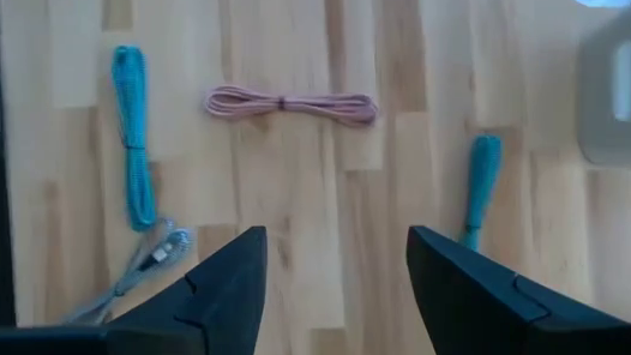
**depth of the spot at [152, 8]**
363 millimeters.

**Please tell me the depth of the spot at [13, 240] as seen from the camera.**
369 millimeters.

**What depth does the camera see the spot at [354, 130] at?**
359 millimeters.

**How far does the camera sit from the spot at [100, 314]?**
350 millimeters.

